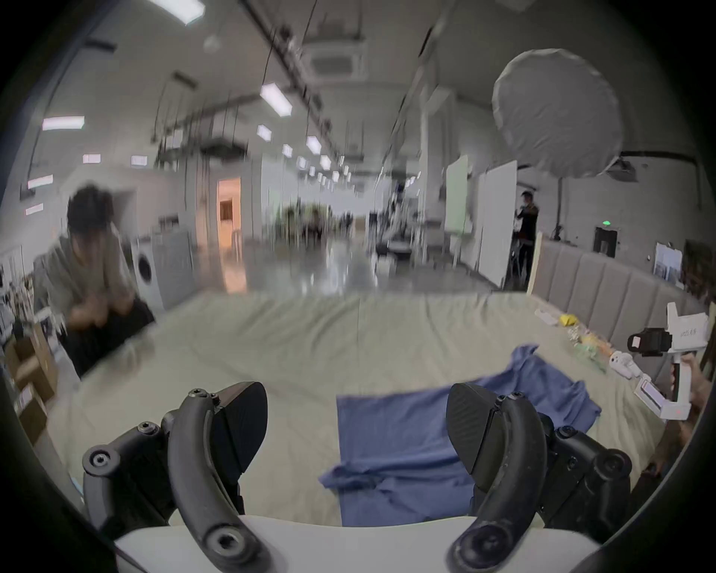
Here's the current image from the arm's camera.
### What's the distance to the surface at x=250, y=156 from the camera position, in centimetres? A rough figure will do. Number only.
578

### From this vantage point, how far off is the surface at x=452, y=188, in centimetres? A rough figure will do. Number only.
393

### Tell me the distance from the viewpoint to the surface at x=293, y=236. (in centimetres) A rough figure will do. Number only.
570

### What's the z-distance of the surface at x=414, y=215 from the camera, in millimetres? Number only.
3920

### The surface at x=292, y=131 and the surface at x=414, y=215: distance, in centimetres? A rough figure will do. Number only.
566

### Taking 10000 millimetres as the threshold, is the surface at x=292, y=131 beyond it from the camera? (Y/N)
N

